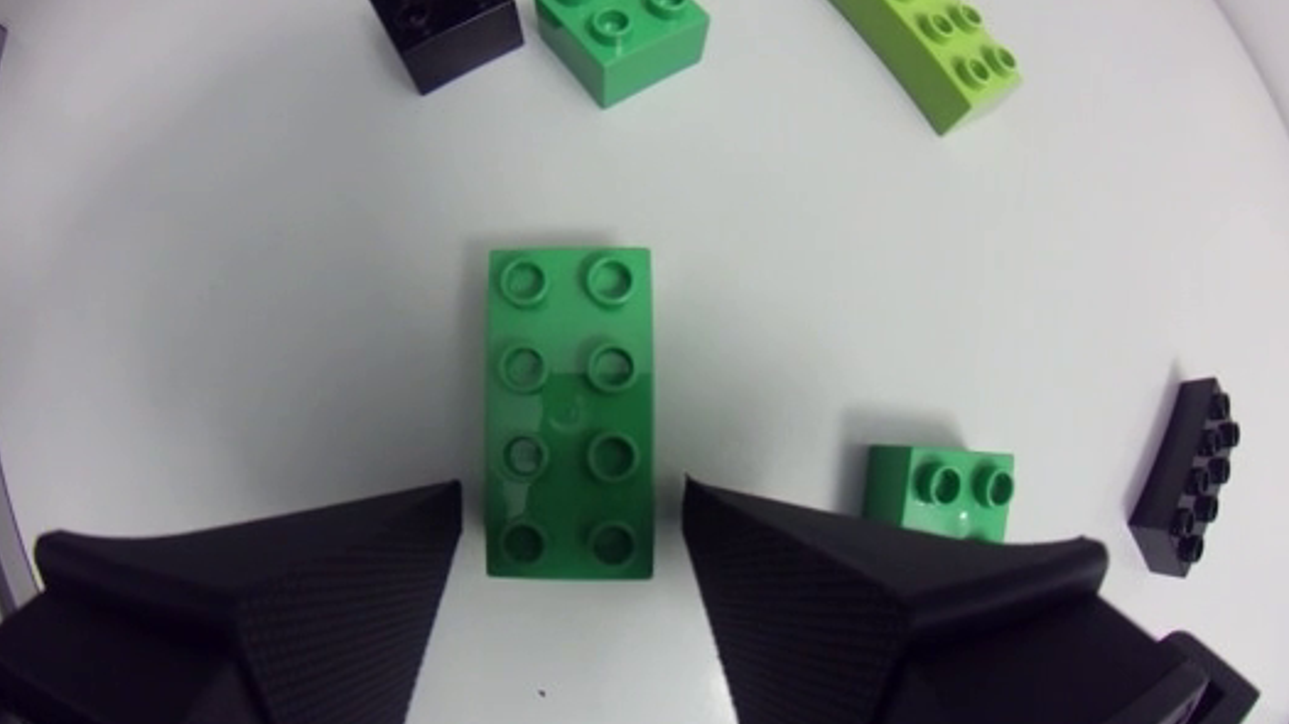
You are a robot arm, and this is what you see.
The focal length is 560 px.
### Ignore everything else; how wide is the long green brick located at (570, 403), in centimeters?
3.1 centimeters

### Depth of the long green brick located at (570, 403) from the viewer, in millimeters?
101 millimeters

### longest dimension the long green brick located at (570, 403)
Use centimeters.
6.2 centimeters

